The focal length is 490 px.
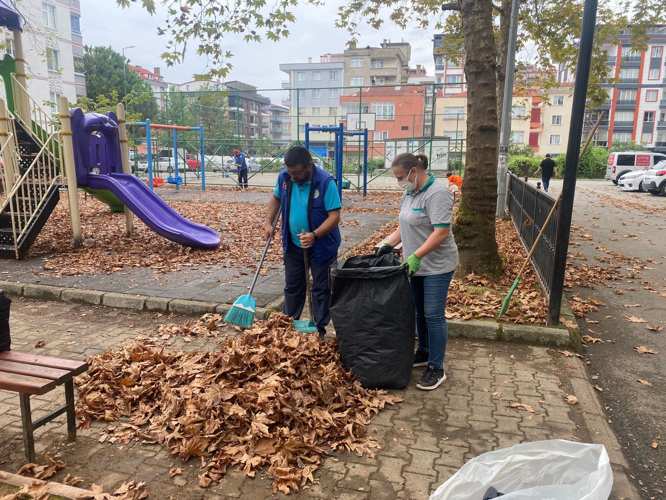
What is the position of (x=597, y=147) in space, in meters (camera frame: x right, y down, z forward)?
(21.78, -8.43, 40.22)

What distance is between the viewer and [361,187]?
22.5 meters

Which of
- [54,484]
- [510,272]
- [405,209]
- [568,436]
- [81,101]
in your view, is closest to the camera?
[54,484]

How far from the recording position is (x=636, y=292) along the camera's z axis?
673 centimetres

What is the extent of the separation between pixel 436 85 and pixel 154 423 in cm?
1817

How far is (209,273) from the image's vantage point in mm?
7035

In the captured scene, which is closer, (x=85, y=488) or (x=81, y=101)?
(x=85, y=488)

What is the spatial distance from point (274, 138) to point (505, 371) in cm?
2074

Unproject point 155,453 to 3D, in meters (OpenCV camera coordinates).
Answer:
(-1.09, 1.25, 3.00)

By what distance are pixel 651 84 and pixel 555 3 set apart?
55.9 m

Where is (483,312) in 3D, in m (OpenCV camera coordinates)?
(1.62, 0.67, 5.25)

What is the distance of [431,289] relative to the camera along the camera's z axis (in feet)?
12.5

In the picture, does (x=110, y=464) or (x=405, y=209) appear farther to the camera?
(x=405, y=209)

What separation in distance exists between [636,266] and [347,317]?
6757 mm

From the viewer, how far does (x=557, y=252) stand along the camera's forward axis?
4730 mm

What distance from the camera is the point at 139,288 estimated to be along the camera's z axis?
20.4 feet

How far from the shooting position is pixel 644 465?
2996 mm

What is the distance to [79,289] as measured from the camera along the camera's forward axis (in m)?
6.12

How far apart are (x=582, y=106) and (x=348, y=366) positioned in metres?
3.16

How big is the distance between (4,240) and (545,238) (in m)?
8.14

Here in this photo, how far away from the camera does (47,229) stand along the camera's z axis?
33.8ft

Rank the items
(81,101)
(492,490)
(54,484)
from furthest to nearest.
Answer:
(81,101), (54,484), (492,490)
